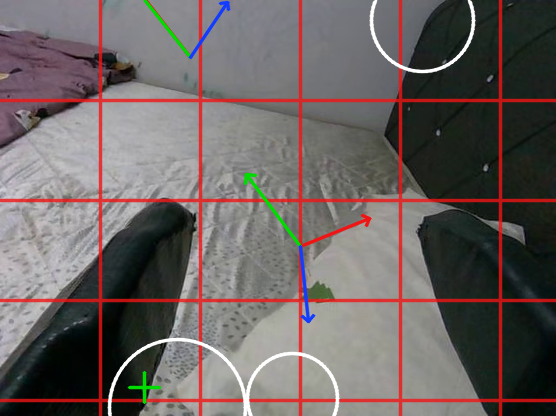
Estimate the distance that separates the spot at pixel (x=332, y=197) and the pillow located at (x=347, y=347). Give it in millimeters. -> 592 mm
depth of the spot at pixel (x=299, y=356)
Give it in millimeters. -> 369 mm
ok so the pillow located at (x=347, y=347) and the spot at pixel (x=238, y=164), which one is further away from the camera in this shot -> The spot at pixel (x=238, y=164)
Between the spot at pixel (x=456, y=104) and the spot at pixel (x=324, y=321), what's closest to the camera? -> The spot at pixel (x=324, y=321)
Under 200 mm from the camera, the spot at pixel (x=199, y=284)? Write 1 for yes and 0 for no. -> 0
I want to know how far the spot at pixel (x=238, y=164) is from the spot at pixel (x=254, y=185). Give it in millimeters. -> 107 mm
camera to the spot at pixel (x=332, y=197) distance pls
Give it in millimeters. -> 927 mm
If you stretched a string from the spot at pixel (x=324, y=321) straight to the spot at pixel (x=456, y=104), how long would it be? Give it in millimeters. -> 840 mm
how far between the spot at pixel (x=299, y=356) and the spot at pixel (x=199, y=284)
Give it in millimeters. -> 256 mm
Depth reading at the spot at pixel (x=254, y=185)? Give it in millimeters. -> 895 mm
